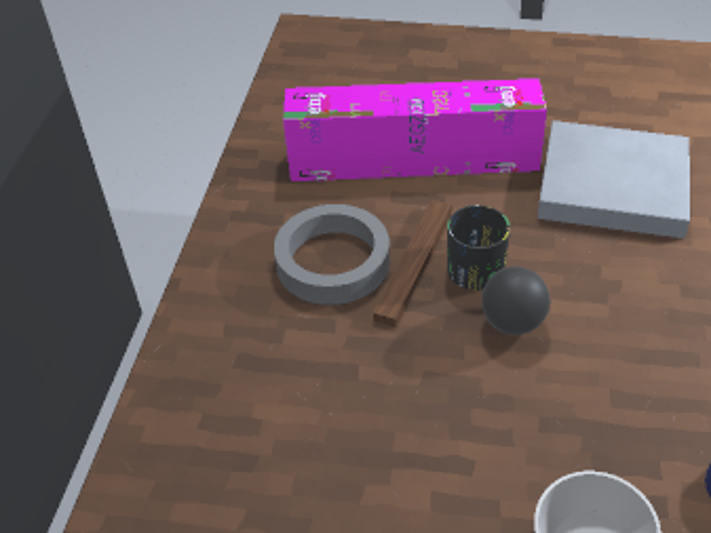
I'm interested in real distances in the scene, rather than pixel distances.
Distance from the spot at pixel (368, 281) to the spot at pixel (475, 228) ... 11.0 cm
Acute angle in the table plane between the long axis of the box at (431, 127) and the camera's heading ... 88°
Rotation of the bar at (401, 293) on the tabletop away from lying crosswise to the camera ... 67°
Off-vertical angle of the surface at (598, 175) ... 90°
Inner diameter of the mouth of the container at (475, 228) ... 5.0 cm
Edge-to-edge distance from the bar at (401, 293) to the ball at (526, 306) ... 6.5 cm
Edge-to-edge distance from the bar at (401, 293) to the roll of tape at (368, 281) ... 0.9 cm
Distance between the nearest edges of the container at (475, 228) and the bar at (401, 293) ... 1.7 cm
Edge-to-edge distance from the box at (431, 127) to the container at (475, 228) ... 10.1 cm
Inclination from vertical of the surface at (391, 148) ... 0°
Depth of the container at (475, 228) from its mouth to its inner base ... 5.1 cm
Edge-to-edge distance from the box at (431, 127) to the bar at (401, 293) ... 4.7 cm
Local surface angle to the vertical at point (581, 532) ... 90°
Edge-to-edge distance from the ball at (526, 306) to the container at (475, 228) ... 1.4 cm
